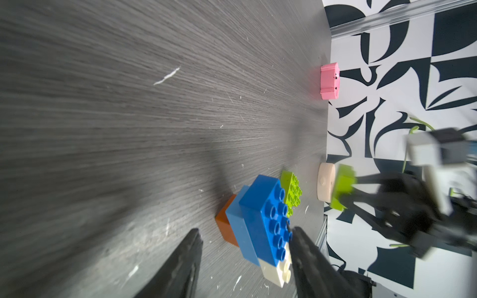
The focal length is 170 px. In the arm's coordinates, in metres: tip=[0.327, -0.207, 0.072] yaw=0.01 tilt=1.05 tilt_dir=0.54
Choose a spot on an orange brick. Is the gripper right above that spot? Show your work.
Orange brick: pixel (221, 218)
Spot straight below the gripper: (182, 214)
Gap right in the image ≈ 0.037 m
Gap up in the image ≈ -0.016 m
Image right, in the arm's axes = (cos(yaw), sin(yaw)) = (cos(0.01), sin(0.01)) = (1.000, 0.010)
Image up, in the arm's axes = (-sin(yaw), cos(yaw)) = (-0.010, 1.000)
Move = gap right × image right + gap up × image up = 0.037 × (1.000, 0.010) + (-0.016) × (-0.010, 1.000) = (0.037, -0.016) m
New position = tip + move = (0.327, -0.207) + (0.037, -0.016) = (0.364, -0.223) m
Length of the move = √(0.037² + (-0.016)²) = 0.040 m
Lined up (within 0.02 m)? 0.040 ≥ 0.02, so no
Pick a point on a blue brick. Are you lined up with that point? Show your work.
Blue brick: pixel (264, 208)
Spot straight below the gripper: (182, 214)
Gap right in the image ≈ 0.026 m
Gap up in the image ≈ 0.007 m
Image right, in the arm's axes = (cos(yaw), sin(yaw)) = (cos(0.01), sin(0.01)) = (1.000, 0.010)
Image up, in the arm's axes = (-sin(yaw), cos(yaw)) = (-0.010, 1.000)
Move = gap right × image right + gap up × image up = 0.026 × (1.000, 0.010) + 0.007 × (-0.010, 1.000) = (0.026, 0.007) m
New position = tip + move = (0.327, -0.207) + (0.026, 0.007) = (0.353, -0.200) m
Length of the move = √(0.026² + 0.007²) = 0.027 m
Lined up (within 0.02 m)? 0.027 ≥ 0.02, so no
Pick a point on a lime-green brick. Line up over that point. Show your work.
Lime-green brick: pixel (345, 180)
Spot straight below the gripper: (182, 214)
Gap right in the image ≈ 0.208 m
Gap up in the image ≈ -0.004 m
Image right, in the arm's axes = (cos(yaw), sin(yaw)) = (cos(0.01), sin(0.01)) = (1.000, 0.010)
Image up, in the arm's axes = (-sin(yaw), cos(yaw)) = (-0.010, 1.000)
Move = gap right × image right + gap up × image up = 0.208 × (1.000, 0.010) + (-0.004) × (-0.010, 1.000) = (0.208, -0.002) m
New position = tip + move = (0.327, -0.207) + (0.208, -0.002) = (0.535, -0.209) m
Length of the move = √(0.208² + (-0.002)²) = 0.208 m
Lined up already (within 0.02 m)? 0.208 ≥ 0.02, so no
